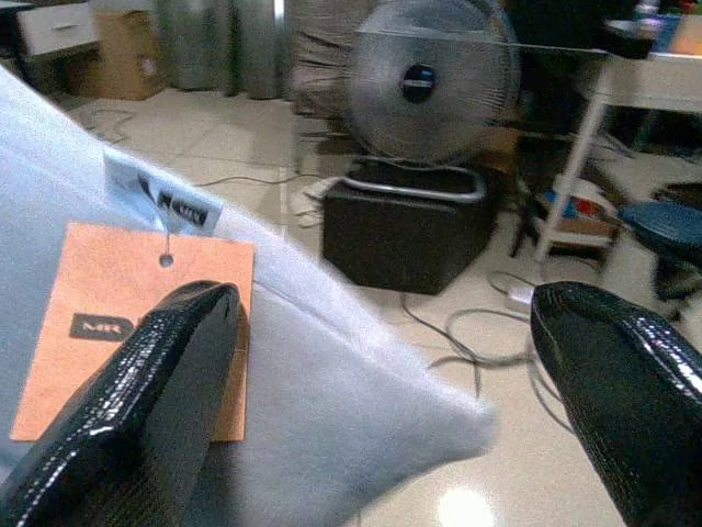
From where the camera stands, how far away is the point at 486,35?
3.366ft

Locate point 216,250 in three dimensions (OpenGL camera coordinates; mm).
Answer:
(-39, 3, -132)

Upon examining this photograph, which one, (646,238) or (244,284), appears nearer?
(244,284)

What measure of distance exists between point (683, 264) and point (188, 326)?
129.2 cm

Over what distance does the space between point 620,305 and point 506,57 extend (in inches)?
43.42

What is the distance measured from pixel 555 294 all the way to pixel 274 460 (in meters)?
0.083

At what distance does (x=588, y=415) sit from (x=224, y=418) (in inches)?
3.24

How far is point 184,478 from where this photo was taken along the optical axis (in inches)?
2.93

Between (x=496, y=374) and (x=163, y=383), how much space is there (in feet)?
3.661

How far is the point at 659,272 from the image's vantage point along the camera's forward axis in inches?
43.22

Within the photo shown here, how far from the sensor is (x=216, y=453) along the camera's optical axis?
0.116 metres

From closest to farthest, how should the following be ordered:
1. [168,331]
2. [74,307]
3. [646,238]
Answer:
[168,331] → [74,307] → [646,238]

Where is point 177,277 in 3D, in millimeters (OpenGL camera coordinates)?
(-49, -5, -126)

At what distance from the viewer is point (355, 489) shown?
126 mm

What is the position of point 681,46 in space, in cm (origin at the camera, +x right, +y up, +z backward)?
(81.7, 52.5, -110.8)

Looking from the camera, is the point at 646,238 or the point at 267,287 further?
the point at 646,238

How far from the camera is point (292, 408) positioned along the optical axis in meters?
0.123

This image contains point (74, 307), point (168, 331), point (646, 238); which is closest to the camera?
point (168, 331)

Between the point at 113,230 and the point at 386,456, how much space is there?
0.335ft

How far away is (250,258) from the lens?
0.133 meters

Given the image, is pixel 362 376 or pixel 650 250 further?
pixel 650 250

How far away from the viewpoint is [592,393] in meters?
0.082

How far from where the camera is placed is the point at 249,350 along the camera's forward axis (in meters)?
0.126
